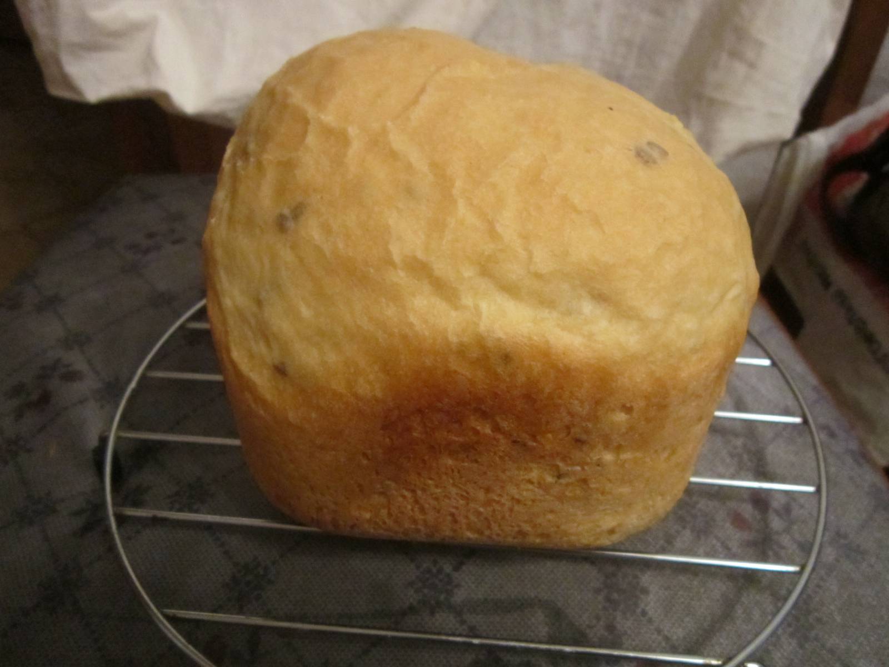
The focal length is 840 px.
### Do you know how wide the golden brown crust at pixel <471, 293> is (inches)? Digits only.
6.7

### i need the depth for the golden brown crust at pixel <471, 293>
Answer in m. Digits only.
0.254

